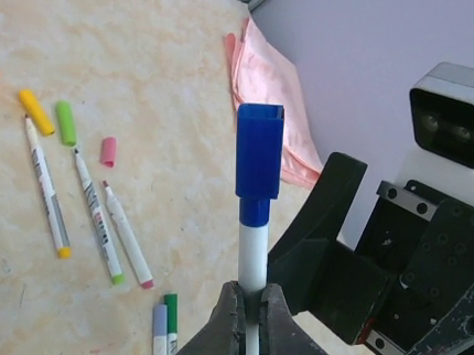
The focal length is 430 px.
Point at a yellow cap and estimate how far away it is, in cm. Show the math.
Location: (31, 104)
Edges: (22, 90), (50, 134)
Span in the image = sqrt((50 - 22)^2 + (134 - 90)^2) = 52 px
Real span: about 4.3 cm
Distance from the camera = focal length * real span / span in the image = 430 * 4.3 / 52 = 35.6 cm
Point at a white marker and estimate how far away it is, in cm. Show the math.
Location: (97, 214)
Edges: (74, 149), (119, 283)
Span in the image = sqrt((119 - 74)^2 + (283 - 149)^2) = 141 px
Real span: about 13.4 cm
Distance from the camera = focal length * real span / span in the image = 430 * 13.4 / 141 = 40.9 cm
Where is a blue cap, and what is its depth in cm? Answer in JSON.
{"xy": [261, 122], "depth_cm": 10.8}
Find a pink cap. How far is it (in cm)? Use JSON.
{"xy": [109, 142], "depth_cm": 43.8}
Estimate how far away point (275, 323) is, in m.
0.10
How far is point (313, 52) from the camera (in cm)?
84.4
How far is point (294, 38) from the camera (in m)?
0.86
